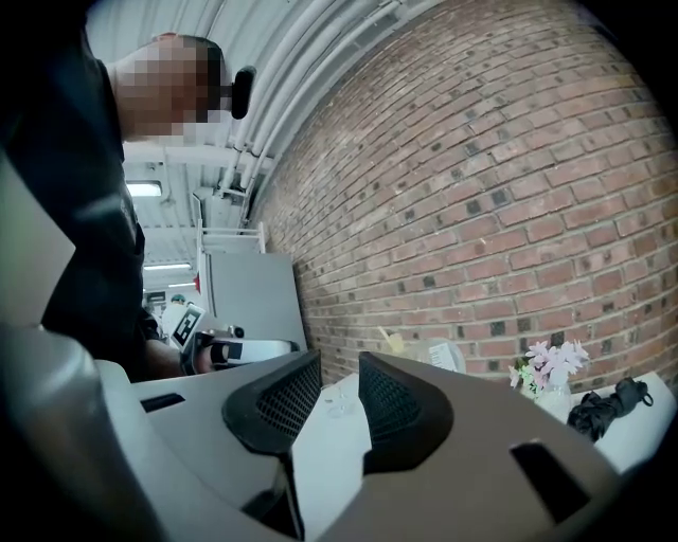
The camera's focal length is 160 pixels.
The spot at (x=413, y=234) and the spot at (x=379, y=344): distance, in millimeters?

approx. 463 millimeters

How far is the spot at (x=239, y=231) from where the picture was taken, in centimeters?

approx. 139.6 centimeters

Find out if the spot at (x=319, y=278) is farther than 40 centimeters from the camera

yes

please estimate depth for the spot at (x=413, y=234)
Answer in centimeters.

approx. 51.1 centimeters

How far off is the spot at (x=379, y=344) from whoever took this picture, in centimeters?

approx. 63.5 centimeters

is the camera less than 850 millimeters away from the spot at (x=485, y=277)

yes

